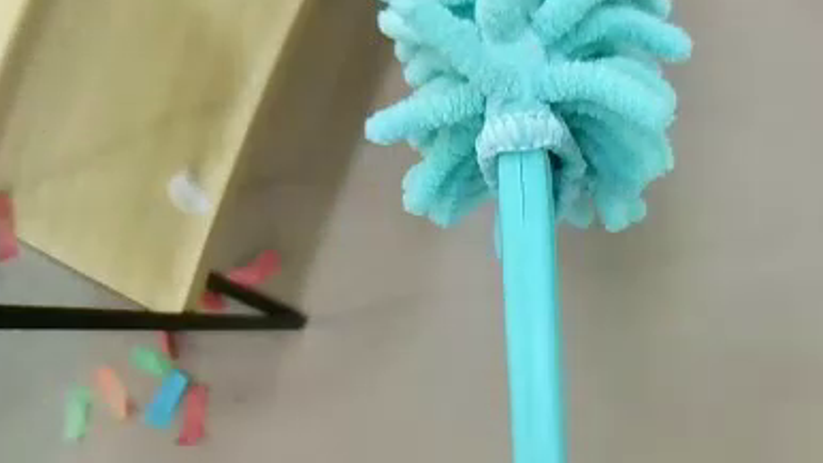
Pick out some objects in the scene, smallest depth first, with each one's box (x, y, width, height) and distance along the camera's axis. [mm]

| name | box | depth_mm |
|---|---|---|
| red paper scrap | [226, 250, 55, 38] | 571 |
| red paper scrap | [177, 382, 32, 64] | 582 |
| green paper scrap | [132, 348, 41, 30] | 592 |
| red paper scrap | [96, 367, 38, 53] | 601 |
| green paper scrap | [64, 388, 28, 54] | 608 |

